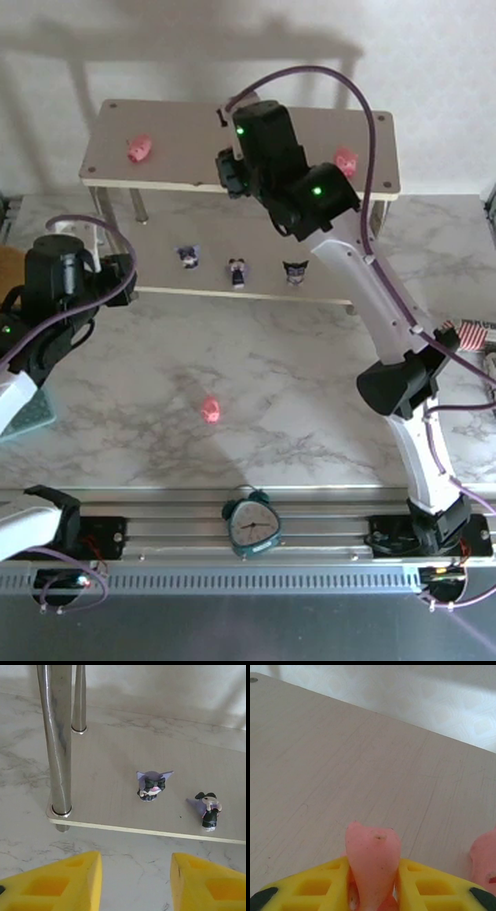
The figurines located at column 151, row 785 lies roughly 24cm from the fingertips.
